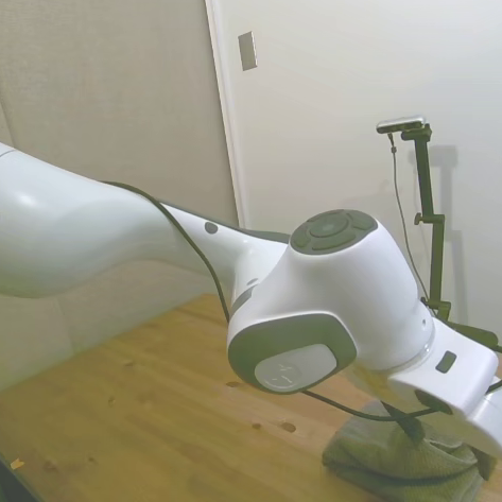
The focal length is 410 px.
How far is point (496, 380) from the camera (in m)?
0.354
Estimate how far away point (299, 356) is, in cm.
33.3
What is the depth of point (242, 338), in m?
0.345
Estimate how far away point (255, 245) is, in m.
0.439
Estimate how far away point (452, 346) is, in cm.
36.3
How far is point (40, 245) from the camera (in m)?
0.292
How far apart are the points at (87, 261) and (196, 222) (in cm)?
12.3
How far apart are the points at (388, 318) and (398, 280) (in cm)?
3.2
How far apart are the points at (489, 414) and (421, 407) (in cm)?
8.1
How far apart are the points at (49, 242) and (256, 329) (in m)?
0.168
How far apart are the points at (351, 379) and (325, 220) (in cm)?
24.6
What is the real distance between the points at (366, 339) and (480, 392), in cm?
9.8
